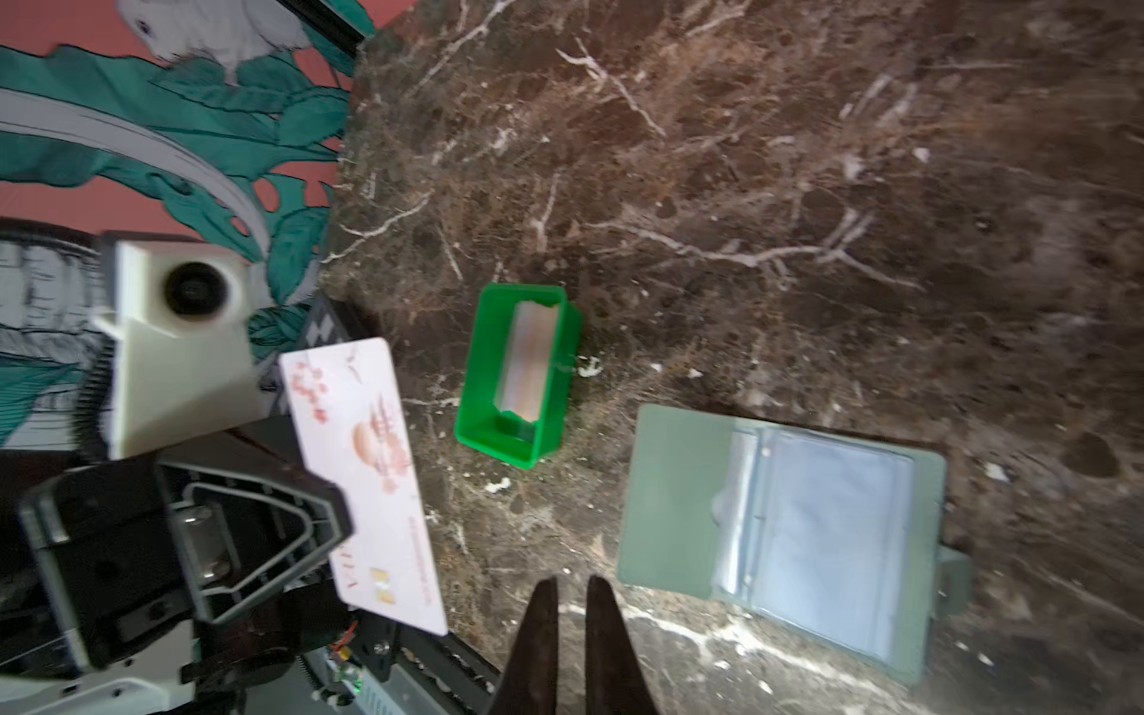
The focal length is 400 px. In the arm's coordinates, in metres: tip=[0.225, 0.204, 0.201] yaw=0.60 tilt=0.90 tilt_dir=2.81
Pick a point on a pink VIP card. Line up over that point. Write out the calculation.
Pink VIP card: pixel (347, 415)
Spot straight below the gripper: (747, 517)
Error right in the image ~ -0.063 m
Error up in the image ~ 0.043 m
Image right, in the arm's axes = (cos(yaw), sin(yaw)) = (cos(0.60), sin(0.60)) = (0.825, 0.565)
Image up, in the arm's axes = (-sin(yaw), cos(yaw)) = (-0.565, 0.825)
Move = error right * image right + error up * image up = -0.063 * (0.825, 0.565) + 0.043 * (-0.565, 0.825) = (-0.076, 0.000) m
Target = tip + move = (0.225, 0.204) + (-0.076, 0.000) = (0.149, 0.204) m
Length of the move = sqrt((-0.076)**2 + 0.000**2) = 0.076 m
Lined up already (within 0.02 m)? 0.076 >= 0.02, so no
